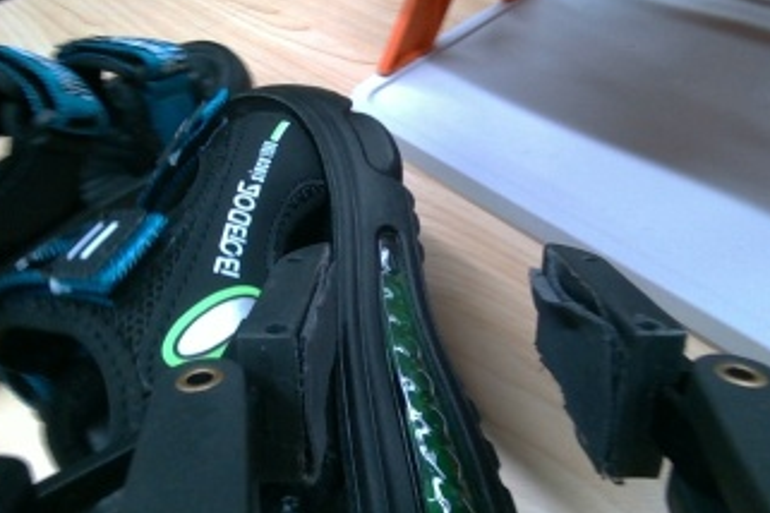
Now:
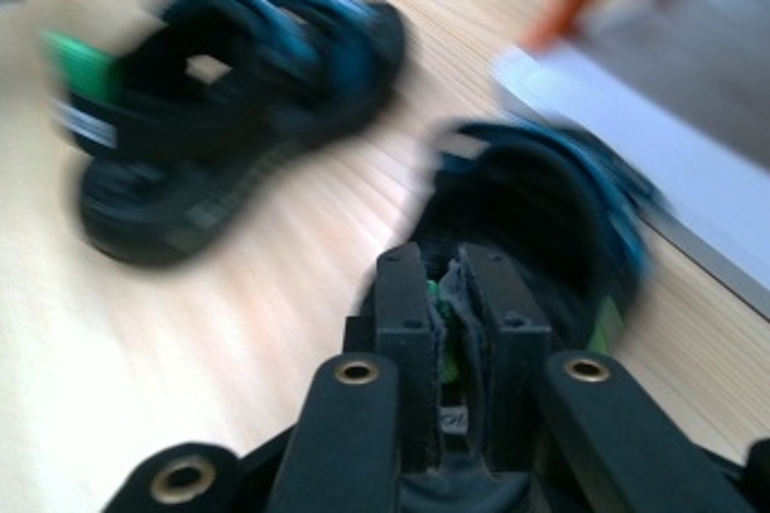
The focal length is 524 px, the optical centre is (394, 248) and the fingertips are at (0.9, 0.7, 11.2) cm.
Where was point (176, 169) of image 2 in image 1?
out of view
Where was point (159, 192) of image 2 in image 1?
out of view
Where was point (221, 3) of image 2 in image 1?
out of view
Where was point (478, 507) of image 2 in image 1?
out of view
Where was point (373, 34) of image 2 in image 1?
[183, 73]
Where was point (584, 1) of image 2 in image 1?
[439, 17]
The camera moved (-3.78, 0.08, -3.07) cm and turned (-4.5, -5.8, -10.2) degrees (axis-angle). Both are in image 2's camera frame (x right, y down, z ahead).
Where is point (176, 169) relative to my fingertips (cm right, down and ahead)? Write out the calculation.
Match in image 1: out of view, so can't triangulate
Depth ~ 22.0 cm
Right of the camera = (x - centre x) * depth / focal length = (176 - 394) * 22.0 / 524 = -9.2 cm
Down from the camera = (y - centre y) * depth / focal length = (169 - 248) * 22.0 / 524 = -3.3 cm
From the fingertips = (right, down, depth) - fingertips = (-9.2, -3.3, 22.0) - (0.9, 0.7, 11.2) = (-10.1, -4.0, 10.8) cm
Would the fingertips close on that exact spot? no
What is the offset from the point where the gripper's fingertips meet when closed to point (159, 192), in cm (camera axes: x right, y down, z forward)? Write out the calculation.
Match in image 1: out of view, so can't triangulate
Depth ~ 21.6 cm
Right of the camera = (x - centre x) * depth / focal length = (159 - 394) * 21.6 / 524 = -9.7 cm
Down from the camera = (y - centre y) * depth / focal length = (192 - 248) * 21.6 / 524 = -2.3 cm
From the fingertips = (right, down, depth) - fingertips = (-9.7, -2.3, 21.6) - (0.9, 0.7, 11.2) = (-10.6, -3.0, 10.4) cm
Would the fingertips close on that exact spot? no
